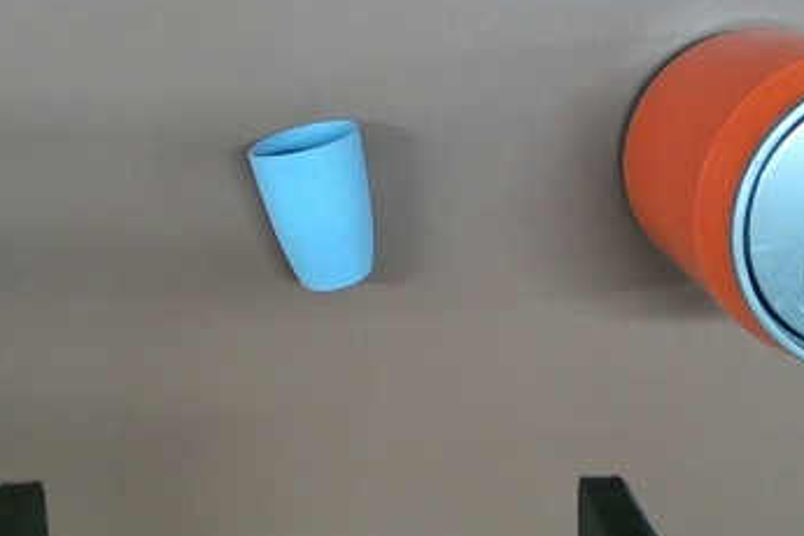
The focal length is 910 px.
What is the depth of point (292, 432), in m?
0.712
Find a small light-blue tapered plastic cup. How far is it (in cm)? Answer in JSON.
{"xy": [308, 166], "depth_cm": 59.8}
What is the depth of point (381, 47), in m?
0.647
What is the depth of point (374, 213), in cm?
67.1
